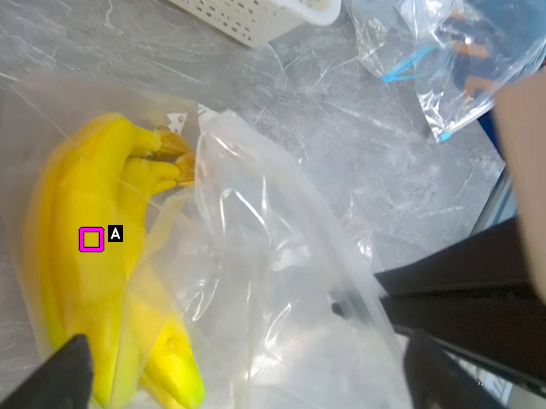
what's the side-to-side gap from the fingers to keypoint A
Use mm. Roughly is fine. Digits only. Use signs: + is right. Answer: -85
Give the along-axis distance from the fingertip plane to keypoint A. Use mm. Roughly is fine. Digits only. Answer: 82
